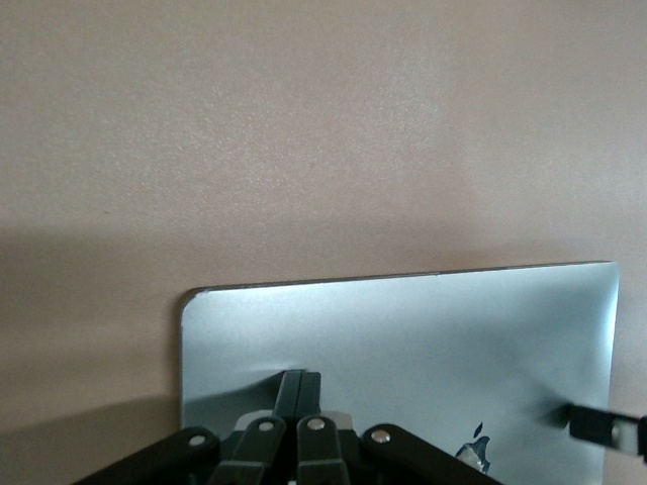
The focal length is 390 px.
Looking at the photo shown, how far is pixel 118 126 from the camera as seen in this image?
0.128 metres

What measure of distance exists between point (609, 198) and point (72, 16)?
0.328 metres

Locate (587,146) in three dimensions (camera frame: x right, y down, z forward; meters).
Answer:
(0.176, -0.068, 0.262)

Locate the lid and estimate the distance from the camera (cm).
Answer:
(425, 333), 19.6 cm

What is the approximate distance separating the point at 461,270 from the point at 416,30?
123 millimetres

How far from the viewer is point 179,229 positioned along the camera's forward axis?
14.0cm

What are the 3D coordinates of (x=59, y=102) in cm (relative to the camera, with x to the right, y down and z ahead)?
(-8.2, -4.4, 11.9)

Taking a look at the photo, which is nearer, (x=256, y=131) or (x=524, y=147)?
(x=256, y=131)

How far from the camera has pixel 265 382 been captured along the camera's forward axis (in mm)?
159

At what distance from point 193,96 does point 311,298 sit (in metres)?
0.090

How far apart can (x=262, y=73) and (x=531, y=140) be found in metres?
0.169

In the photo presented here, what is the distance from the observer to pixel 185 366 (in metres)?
0.142

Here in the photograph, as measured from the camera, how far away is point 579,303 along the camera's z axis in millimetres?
258

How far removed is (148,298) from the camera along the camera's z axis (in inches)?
5.40

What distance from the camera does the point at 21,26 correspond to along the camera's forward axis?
0.369ft

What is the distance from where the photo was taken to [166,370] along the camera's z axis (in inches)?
5.64

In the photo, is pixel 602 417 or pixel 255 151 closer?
pixel 255 151

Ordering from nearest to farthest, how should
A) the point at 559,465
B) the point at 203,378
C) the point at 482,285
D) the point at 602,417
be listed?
1. the point at 203,378
2. the point at 482,285
3. the point at 602,417
4. the point at 559,465
